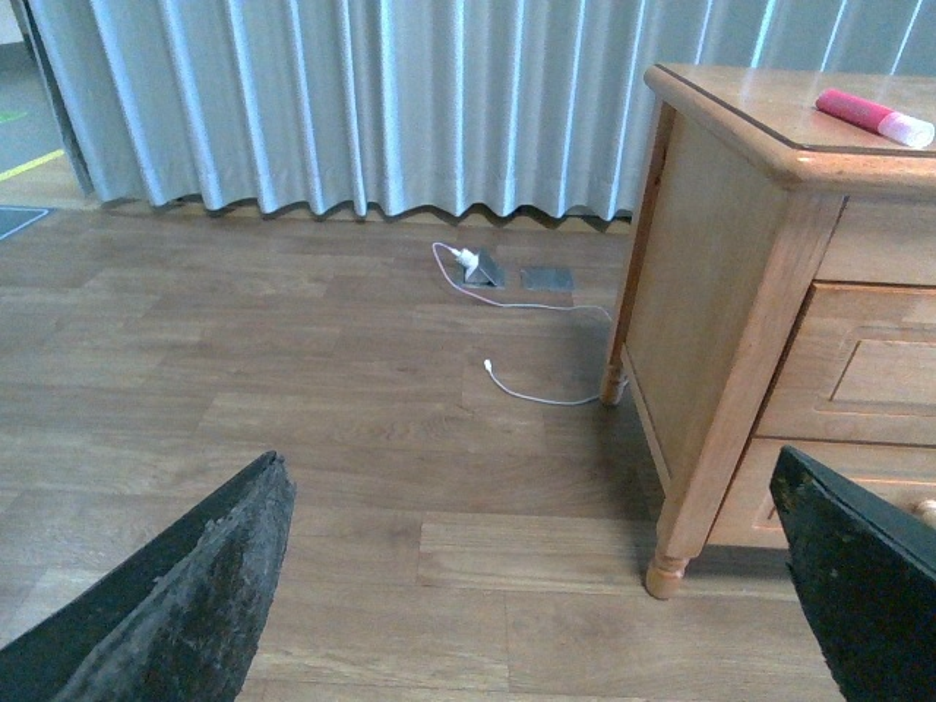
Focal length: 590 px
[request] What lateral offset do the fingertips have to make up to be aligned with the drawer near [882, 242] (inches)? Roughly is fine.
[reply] 11 in right, roughly.
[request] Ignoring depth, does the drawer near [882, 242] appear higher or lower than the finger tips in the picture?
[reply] The drawer near [882, 242] is higher in the picture.
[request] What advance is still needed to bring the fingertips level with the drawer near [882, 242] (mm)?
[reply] 318 mm forward.
